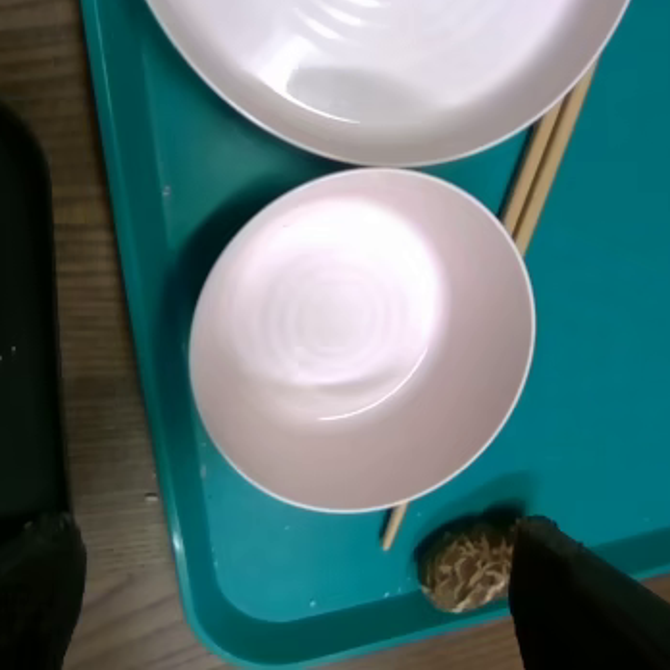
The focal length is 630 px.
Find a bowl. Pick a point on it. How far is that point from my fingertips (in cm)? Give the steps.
Where the fingertips would meet: pixel (294, 546), depth ≈ 9.5 cm
Bowl: pixel (360, 353), depth ≈ 25.0 cm
Forward = object depth − fingertip depth = 25.0 − 9.5 = 15.5 cm
Right of the fingertips ≈ 2.5 cm
Down from the fingertips ≈ -2.3 cm
Total distance = √(forward² + right² + down²) = √(15.5² + 2.5² + (-2.3)²) = 15.9 cm
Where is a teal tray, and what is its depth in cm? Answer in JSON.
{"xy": [634, 451], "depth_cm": 30.9}
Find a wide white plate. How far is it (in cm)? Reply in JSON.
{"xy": [395, 70], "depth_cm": 22.6}
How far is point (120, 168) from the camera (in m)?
0.206
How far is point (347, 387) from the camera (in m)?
0.253
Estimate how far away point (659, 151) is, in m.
0.265
